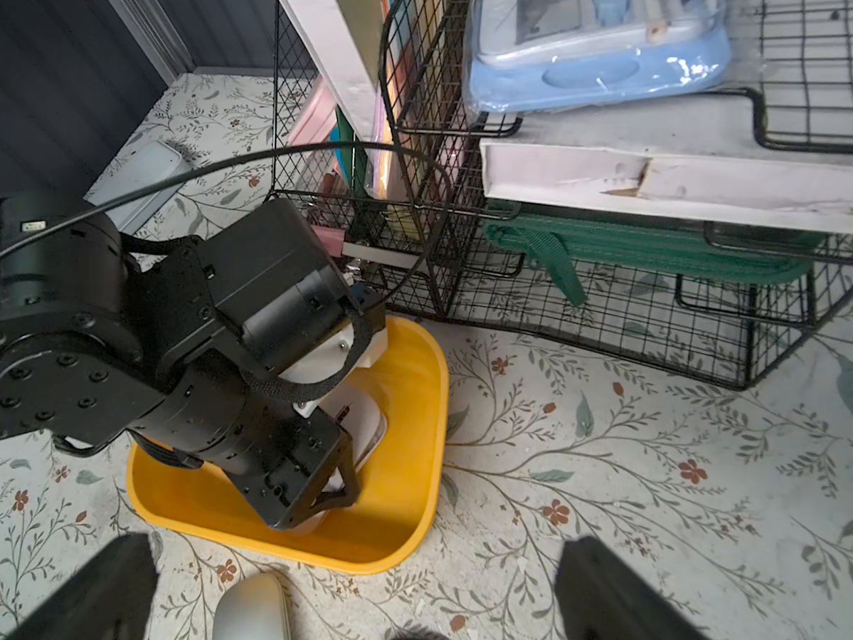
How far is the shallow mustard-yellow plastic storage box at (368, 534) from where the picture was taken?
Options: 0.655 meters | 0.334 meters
0.334 meters
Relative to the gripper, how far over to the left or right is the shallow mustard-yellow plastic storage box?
right by 0.002 meters
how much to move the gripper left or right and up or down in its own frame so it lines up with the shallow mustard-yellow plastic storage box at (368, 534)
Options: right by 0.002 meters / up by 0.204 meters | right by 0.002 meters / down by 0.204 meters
right by 0.002 meters / down by 0.204 meters
